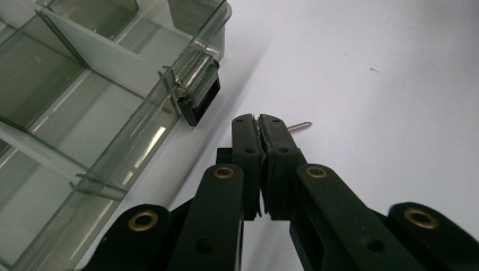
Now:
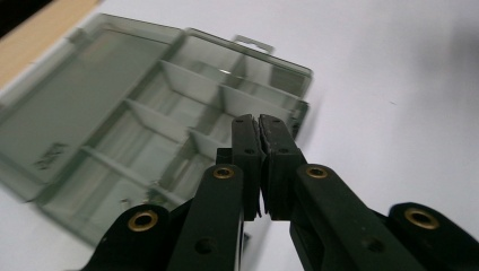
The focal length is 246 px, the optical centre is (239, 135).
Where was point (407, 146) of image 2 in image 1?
[385, 139]
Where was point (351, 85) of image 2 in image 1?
[313, 36]
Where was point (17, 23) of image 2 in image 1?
out of view
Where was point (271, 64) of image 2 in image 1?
out of view
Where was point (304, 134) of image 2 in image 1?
[221, 112]
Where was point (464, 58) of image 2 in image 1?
out of view
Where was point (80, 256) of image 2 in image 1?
out of view
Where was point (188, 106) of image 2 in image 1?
hidden
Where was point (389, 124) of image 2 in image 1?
[362, 103]
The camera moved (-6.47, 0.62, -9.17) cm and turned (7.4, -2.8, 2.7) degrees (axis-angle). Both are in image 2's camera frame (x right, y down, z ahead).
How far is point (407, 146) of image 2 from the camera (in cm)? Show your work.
In image 1: (385, 139)
Lens distortion: small
Without the rotation = (385, 139) rotated by (-7.4, 2.8, -2.7) degrees = (404, 164)
Parallax in y = 164 - 146 = 18 px
Pixels from centre = 164 - 135 = 29 px
Depth = (focal length * move down - pixels from centre * move ahead) / parallax = (246 * 0.62 - 29 * (-9.17)) / 18 = (152.52 - (-265.93)) / 18 = 418.45 / 18 = 23.2 cm
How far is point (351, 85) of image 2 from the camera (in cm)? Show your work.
In image 1: (313, 36)
Lens distortion: small
Without the rotation = (313, 36) rotated by (-7.4, 2.8, -2.7) degrees = (319, 67)
Parallax in x = 319 - 351 = -32 px
Pixels from centre = 319 - 239 = 80 px
Depth = (focal length * move right - pixels from centre * move ahead) / parallax = (246 * (-6.47) - 80 * (-9.17)) / (-32) = (-1591.62 - (-733.6)) / (-32) = -858.02 / (-32) = 26.8 cm
